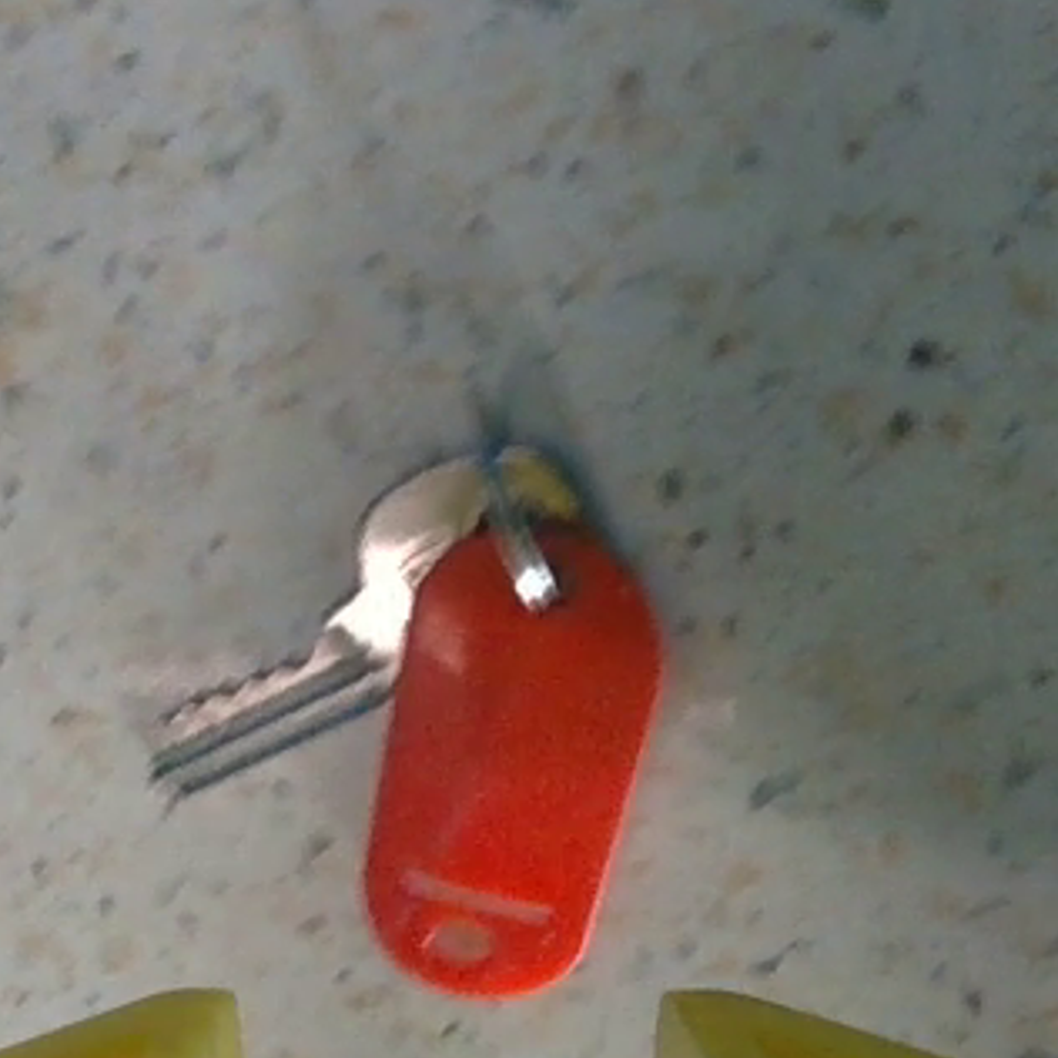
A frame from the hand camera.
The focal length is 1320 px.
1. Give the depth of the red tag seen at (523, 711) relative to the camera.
111 millimetres.
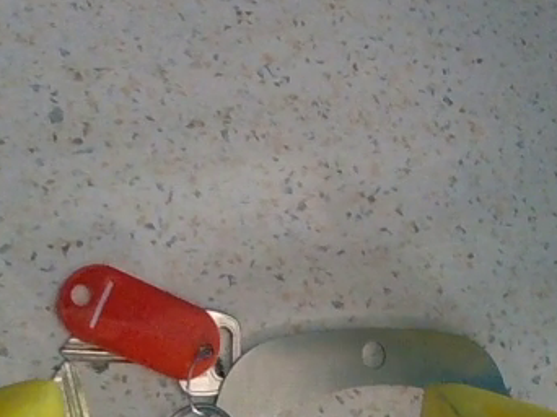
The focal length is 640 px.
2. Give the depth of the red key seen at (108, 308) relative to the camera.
181 millimetres.
